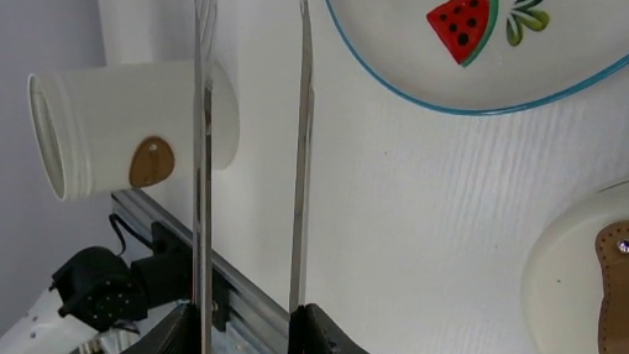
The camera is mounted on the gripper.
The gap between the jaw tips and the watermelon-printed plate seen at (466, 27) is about 17 cm.
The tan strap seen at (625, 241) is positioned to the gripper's right.
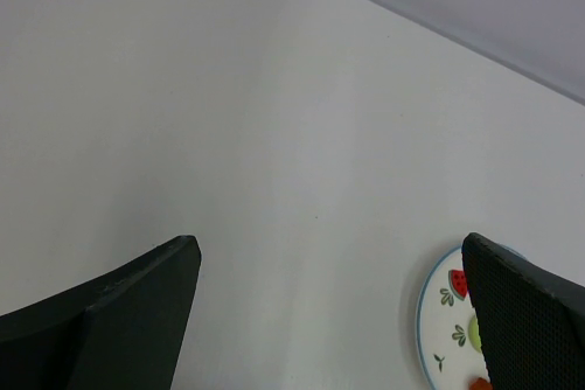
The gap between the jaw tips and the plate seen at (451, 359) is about 38 cm.
